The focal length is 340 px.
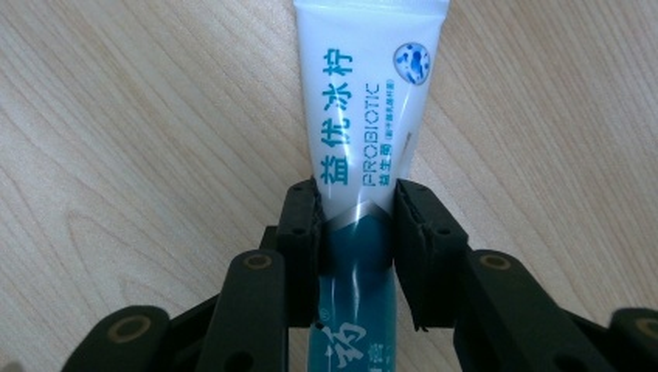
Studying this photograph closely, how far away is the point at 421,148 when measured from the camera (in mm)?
114

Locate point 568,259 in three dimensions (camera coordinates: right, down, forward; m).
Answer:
(0.089, 0.027, 0.123)

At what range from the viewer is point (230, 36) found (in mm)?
106

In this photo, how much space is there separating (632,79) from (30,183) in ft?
0.673

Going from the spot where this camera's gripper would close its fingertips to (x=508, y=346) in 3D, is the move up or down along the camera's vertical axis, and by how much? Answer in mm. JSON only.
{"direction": "down", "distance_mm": 16}

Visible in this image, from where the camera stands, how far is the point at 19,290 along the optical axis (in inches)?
4.41

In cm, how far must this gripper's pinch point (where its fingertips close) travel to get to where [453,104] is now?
4.9

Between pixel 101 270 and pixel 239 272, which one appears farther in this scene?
pixel 101 270

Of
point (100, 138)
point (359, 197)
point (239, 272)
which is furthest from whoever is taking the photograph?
point (100, 138)

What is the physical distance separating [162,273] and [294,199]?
0.062 m

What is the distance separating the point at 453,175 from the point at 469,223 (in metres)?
0.018

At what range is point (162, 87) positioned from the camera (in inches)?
4.20

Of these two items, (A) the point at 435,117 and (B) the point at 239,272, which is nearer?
(B) the point at 239,272

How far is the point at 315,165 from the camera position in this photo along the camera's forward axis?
3.47 inches

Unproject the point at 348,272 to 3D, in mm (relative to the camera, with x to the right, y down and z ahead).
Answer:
(5, 21, 84)

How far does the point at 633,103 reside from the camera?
0.384ft

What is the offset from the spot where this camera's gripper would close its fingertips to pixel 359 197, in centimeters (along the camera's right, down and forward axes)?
(-0.1, -0.5, -2.5)

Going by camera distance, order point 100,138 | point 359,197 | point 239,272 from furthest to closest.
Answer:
point 100,138, point 359,197, point 239,272

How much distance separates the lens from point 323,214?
3.46 inches

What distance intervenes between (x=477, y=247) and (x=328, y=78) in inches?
3.18

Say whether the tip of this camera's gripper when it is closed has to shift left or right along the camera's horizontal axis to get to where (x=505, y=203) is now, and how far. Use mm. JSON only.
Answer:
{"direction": "right", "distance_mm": 54}

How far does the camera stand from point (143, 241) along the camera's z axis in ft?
0.369

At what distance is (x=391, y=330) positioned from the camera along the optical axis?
0.086m

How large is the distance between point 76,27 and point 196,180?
5.9 cm

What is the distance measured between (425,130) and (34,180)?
0.129m

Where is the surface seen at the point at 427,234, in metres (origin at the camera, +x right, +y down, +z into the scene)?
(0.022, 0.011, 0.074)

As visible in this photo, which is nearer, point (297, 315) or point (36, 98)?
point (297, 315)
